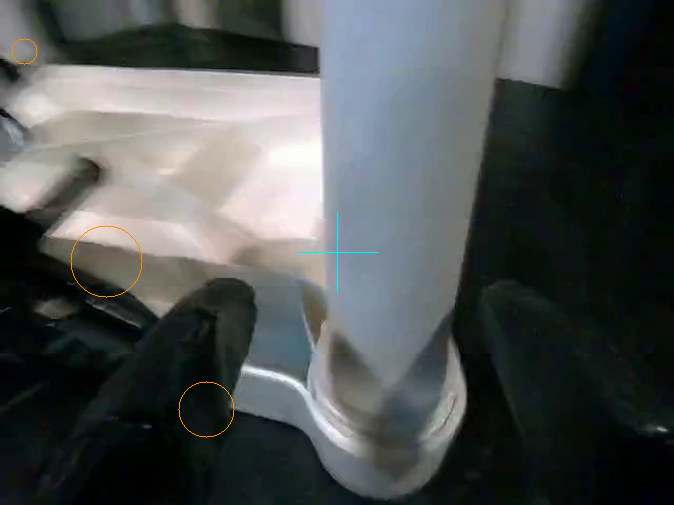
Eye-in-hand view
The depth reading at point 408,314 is 9.4 cm.
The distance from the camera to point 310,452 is 16.2 cm.
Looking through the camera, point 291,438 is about 16.8 cm away.
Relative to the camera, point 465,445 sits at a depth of 15.8 cm.
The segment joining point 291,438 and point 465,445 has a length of 6.9 cm.
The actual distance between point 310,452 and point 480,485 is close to 6.4 cm.
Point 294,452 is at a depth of 16.3 cm.
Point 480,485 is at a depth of 14.7 cm.
